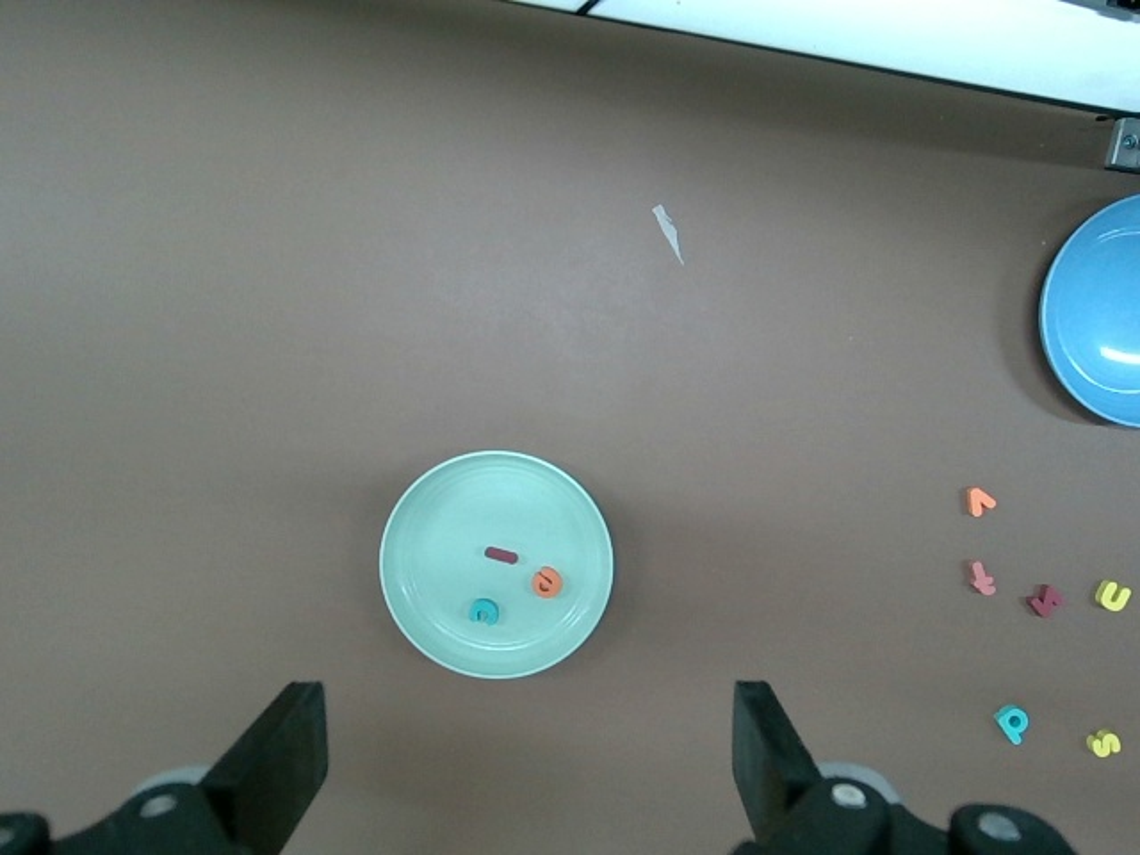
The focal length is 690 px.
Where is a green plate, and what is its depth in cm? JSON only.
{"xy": [512, 503], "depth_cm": 59.9}
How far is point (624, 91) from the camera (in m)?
0.577
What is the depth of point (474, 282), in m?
0.589
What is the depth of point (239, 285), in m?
0.586
